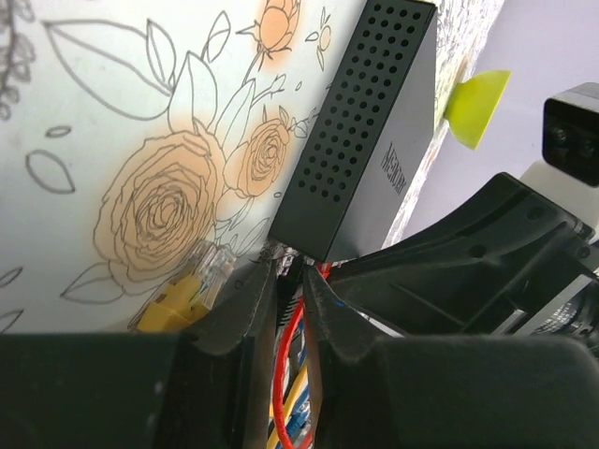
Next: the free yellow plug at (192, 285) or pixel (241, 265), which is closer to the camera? free yellow plug at (192, 285)
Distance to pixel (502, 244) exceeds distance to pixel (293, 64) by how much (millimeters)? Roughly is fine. 72
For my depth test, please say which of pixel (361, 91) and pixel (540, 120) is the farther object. pixel (540, 120)
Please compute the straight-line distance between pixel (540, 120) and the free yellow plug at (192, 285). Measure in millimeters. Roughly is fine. 775
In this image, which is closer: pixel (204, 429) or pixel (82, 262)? pixel (204, 429)
